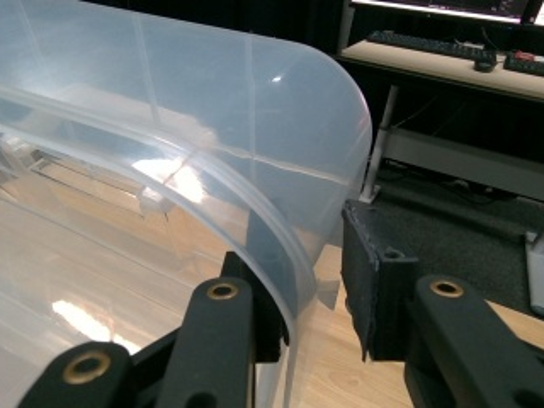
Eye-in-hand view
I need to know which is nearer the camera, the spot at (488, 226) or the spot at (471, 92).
spot at (471, 92)
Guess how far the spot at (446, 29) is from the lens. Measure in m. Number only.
1.43
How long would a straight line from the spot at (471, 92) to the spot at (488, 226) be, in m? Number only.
1.02
